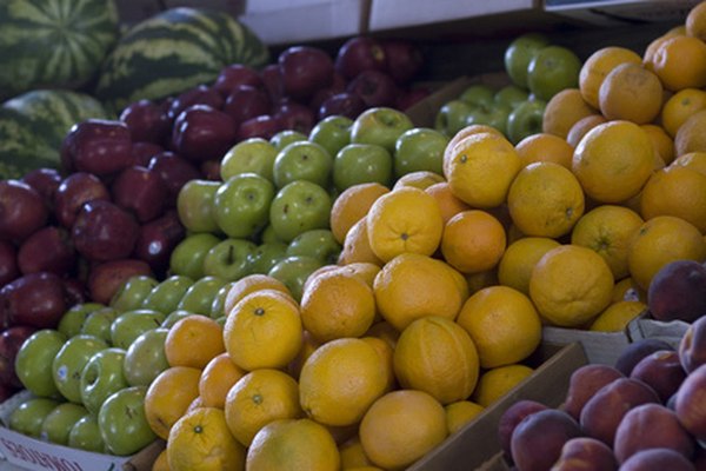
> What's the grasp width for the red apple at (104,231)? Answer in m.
0.08 metres
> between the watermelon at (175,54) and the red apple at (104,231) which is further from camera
the watermelon
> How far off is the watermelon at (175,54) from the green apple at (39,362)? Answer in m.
0.77 metres
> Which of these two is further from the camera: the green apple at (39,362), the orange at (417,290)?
the green apple
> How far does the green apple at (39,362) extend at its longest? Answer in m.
0.07 metres
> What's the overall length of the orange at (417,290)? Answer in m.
0.08 metres
